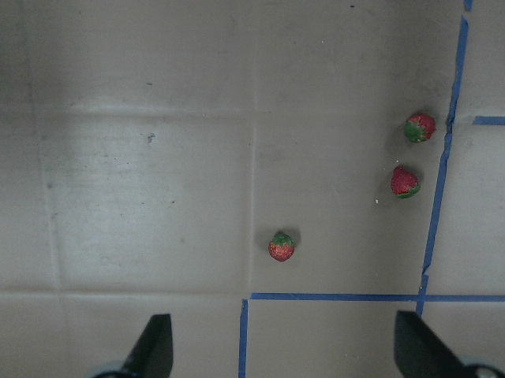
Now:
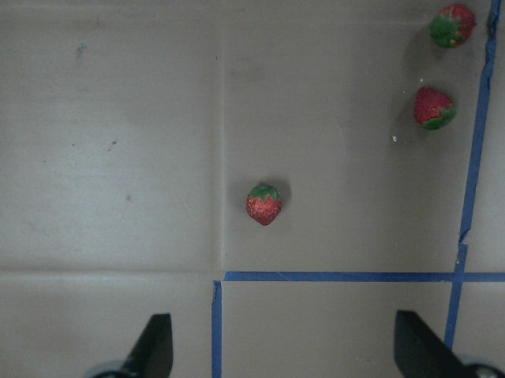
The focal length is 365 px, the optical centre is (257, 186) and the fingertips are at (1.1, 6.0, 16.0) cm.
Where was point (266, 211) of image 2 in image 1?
[283, 255]
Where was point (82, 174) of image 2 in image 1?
[148, 223]
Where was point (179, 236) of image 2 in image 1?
[218, 268]
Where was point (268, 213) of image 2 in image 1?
[285, 255]
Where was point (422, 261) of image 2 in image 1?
[395, 286]
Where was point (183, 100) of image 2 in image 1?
[224, 173]
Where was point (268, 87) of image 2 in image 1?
[286, 165]
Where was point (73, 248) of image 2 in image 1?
[139, 275]
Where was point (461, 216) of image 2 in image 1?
[424, 255]
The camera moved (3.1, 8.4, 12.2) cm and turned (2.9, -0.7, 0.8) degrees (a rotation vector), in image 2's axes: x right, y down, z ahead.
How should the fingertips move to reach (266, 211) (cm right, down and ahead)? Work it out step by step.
In image 1: (283, 255)
Lens distortion: small
Without the rotation = (283, 255) rotated by (-2.9, 0.7, -0.8) degrees = (289, 274)
Disparity in y = 274 - 211 = 63 px
Pixels from centre = 274 - 186 = 88 px
Depth = (focal length * move down - pixels from centre * move ahead) / disparity = (365 * 8.4 - 88 * 12.2) / 63 = (3066 - 1073.6) / 63 = 1992.4 / 63 = 31.6 cm
Right of the camera = (x - centre x) * depth / focal length = (266 - 257) * 31.6 / 365 = 0.8 cm
Down from the camera = (y - centre y) * depth / focal length = (211 - 186) * 31.6 / 365 = 2.2 cm
Offset = (right, down, depth) - fingertips = (0.8, 2.2, 31.6) - (1.1, 6.0, 16.0) = (-0.3, -3.8, 15.6) cm
Is that point where the fingertips would close? no
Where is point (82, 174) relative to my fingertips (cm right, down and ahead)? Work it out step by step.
In image 1: (148, 223)
Lens distortion: small
Without the rotation = (148, 223) rotated by (-2.9, 0.7, -0.8) degrees = (153, 243)
Disparity in x = 153 - 82 = 71 px
Pixels from centre = 153 - 257 = -104 px
Depth = (focal length * move right - pixels from centre * move ahead) / disparity = (365 * 3.1 - (-104) * 12.2) / 71 = (1131.5 - (-1268.8)) / 71 = 2400.3 / 71 = 33.8 cm
Right of the camera = (x - centre x) * depth / focal length = (82 - 257) * 33.8 / 365 = -16.2 cm
Down from the camera = (y - centre y) * depth / focal length = (174 - 186) * 33.8 / 365 = -1.1 cm
Offset = (right, down, depth) - fingertips = (-16.2, -1.1, 33.8) - (1.1, 6.0, 16.0) = (-17.3, -7.1, 17.8) cm
Is that point where the fingertips would close? no
